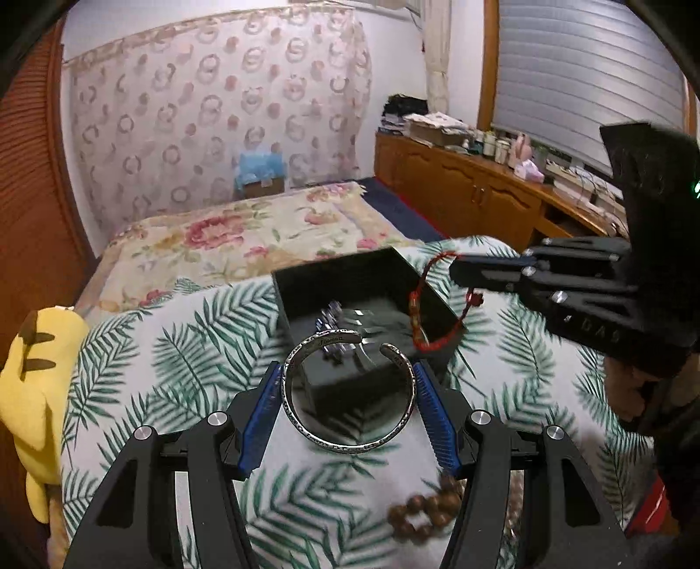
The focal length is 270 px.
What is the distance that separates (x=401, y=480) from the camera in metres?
0.160

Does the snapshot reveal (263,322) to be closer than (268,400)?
No

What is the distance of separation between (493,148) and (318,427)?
1.863 m

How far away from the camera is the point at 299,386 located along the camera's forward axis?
0.217 meters

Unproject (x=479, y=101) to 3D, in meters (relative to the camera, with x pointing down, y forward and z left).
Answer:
(-1.404, 1.378, -0.926)

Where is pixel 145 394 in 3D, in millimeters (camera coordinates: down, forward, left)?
(92, 190, 194)

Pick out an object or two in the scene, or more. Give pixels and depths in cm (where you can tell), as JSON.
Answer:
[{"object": "open black box", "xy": [438, 302], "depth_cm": 22.5}, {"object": "leaf-print cloth", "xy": [175, 350], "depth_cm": 23.1}, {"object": "silver cuff bangle", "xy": [350, 440]}, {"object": "yellow plush toy", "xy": [35, 385]}, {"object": "floral bedspread", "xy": [245, 237], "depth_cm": 96.7}]

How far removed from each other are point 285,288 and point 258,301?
58mm

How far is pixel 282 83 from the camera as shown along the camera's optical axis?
4.650 ft

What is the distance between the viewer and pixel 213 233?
0.985 metres

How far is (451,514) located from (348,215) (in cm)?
112.0

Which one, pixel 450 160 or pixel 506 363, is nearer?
pixel 506 363

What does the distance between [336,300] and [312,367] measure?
0.263ft

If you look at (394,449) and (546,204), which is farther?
(546,204)

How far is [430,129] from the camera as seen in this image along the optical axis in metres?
1.448

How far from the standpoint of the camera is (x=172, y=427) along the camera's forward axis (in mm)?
172

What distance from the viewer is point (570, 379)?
8.48 inches

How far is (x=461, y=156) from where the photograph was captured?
52.62 inches
